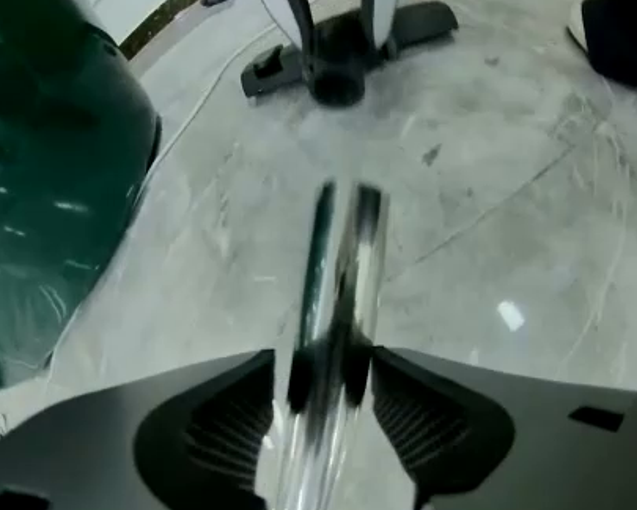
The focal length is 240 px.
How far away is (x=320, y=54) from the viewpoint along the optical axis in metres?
0.127

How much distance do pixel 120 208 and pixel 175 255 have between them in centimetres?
12.8

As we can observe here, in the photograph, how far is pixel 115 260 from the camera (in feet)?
1.010

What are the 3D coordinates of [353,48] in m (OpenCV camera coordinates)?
(0.023, -0.139, 0.125)

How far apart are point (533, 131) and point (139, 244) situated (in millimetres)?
468

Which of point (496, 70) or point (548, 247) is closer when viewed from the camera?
point (548, 247)

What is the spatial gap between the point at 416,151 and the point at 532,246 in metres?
0.115

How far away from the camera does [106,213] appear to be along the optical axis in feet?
0.840

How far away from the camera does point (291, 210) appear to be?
0.208 meters

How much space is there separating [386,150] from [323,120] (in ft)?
0.266

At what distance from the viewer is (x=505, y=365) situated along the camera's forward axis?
0.396 ft

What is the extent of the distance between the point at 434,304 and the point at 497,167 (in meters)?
0.117

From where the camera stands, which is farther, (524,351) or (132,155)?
(132,155)

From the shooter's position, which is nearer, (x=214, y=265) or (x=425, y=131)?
(x=425, y=131)

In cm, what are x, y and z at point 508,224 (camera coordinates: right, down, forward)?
(13.4, -1.9, 13.9)

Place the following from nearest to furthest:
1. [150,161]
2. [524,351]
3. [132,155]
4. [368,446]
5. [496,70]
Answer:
[524,351] → [368,446] → [496,70] → [132,155] → [150,161]

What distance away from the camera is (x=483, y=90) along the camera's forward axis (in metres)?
0.165

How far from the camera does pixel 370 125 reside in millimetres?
200

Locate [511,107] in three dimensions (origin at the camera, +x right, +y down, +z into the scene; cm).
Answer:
(17.4, -12.9, 15.2)

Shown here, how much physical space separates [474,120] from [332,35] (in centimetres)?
13.7

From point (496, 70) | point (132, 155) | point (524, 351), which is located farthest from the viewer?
point (132, 155)

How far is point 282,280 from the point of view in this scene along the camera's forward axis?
193 millimetres

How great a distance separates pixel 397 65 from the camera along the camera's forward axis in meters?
0.208
